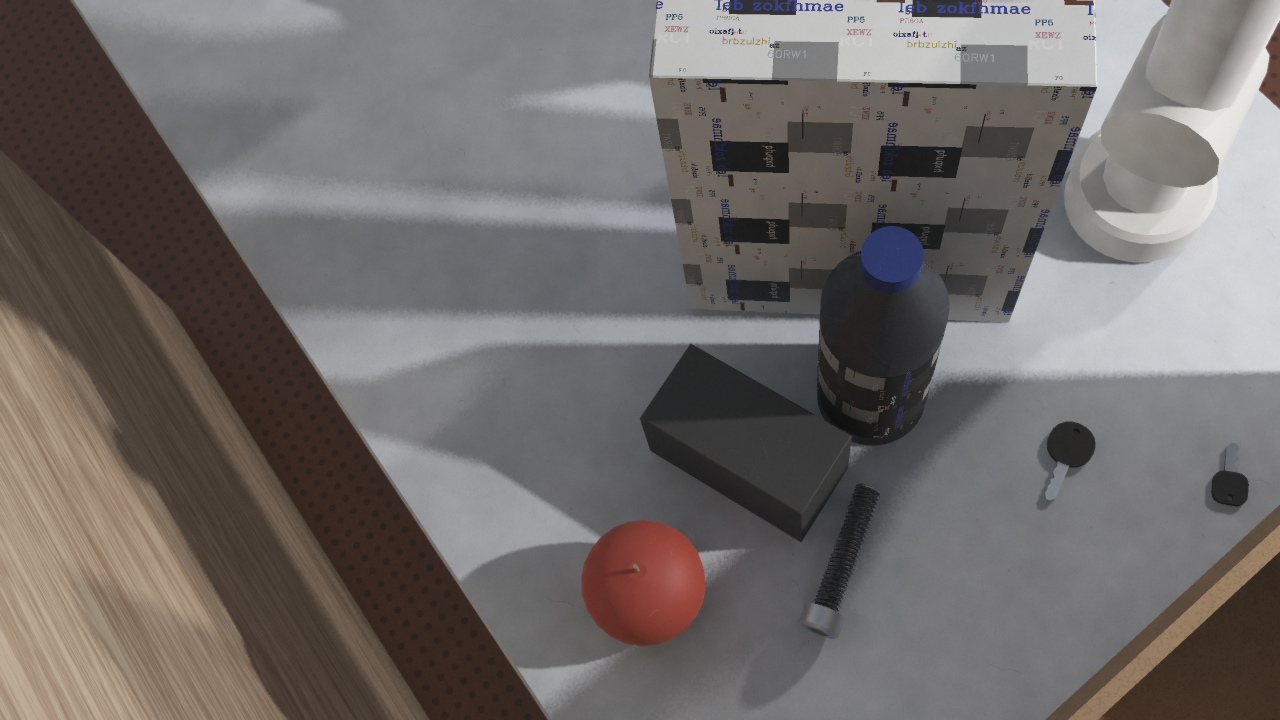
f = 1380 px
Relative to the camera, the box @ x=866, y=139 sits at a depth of 67.2 centimeters.
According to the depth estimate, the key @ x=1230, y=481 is 81.3 centimeters from the camera.
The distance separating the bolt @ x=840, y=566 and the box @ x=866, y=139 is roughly 26.3 centimeters.
